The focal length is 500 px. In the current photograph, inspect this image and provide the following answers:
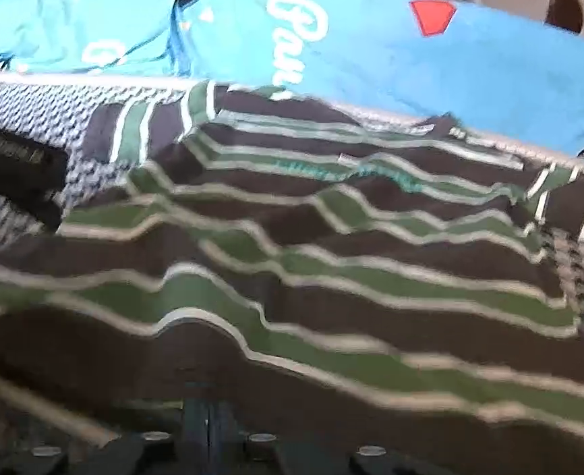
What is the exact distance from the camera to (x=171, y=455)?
88 millimetres

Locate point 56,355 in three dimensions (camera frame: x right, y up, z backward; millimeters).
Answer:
(-111, -55, -216)

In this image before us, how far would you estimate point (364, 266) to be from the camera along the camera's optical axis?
1.024ft

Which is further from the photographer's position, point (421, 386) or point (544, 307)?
point (544, 307)

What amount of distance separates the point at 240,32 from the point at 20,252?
1.540ft

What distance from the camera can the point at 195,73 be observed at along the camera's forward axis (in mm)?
667

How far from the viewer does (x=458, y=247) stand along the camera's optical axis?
13.35 inches

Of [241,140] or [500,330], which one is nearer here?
[500,330]

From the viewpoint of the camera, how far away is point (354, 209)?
0.376m

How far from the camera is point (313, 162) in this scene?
1.482ft

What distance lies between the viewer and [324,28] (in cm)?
61.4

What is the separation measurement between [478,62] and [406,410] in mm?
504

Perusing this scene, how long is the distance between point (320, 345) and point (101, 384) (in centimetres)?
10.6

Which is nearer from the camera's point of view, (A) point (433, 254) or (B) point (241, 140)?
(A) point (433, 254)

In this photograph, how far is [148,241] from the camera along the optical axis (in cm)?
30.2

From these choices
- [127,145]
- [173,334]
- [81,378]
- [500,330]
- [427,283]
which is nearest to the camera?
[81,378]

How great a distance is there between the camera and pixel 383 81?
0.610 meters

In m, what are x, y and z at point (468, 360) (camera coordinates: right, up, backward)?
(0.092, -0.060, -0.241)

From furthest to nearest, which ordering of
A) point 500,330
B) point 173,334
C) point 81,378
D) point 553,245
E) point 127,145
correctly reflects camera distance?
point 127,145 → point 553,245 → point 500,330 → point 173,334 → point 81,378

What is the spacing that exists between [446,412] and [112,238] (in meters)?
0.221

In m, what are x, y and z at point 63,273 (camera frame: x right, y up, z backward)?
(-0.133, -0.020, -0.273)

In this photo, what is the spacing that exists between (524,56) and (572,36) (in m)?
0.084

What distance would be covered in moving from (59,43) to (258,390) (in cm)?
72.3
